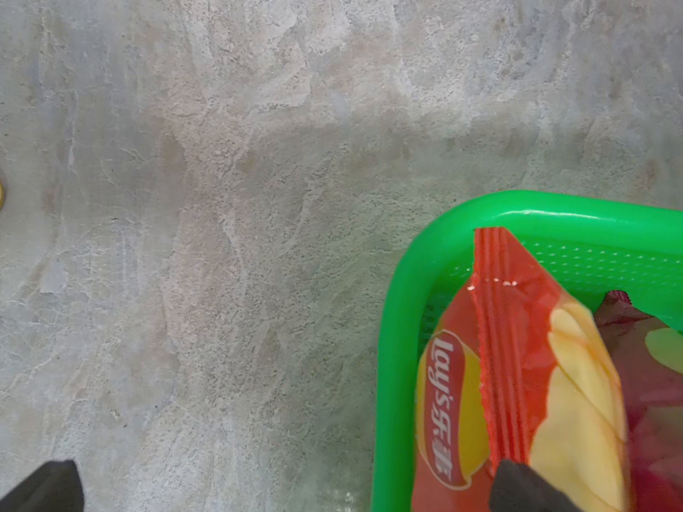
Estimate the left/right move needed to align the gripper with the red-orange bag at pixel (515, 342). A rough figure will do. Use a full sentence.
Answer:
Measured sideways from the fingers, the position of the red-orange bag at pixel (515, 342) is 6 centimeters to the right.
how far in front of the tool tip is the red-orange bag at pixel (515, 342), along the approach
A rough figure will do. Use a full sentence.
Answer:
Moving straight along its axis, the tool tip reaches the level of the red-orange bag at pixel (515, 342) after 3 centimeters.
